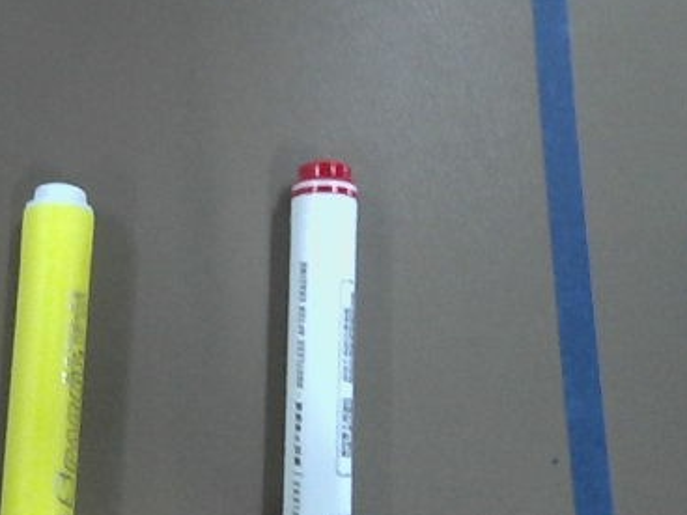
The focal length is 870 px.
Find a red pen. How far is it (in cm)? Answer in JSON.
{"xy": [318, 426], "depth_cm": 18.2}
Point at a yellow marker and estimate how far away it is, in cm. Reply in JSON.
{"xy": [51, 445], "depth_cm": 17.6}
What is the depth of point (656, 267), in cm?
21.4
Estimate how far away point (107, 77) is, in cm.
20.3
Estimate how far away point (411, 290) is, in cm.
20.4
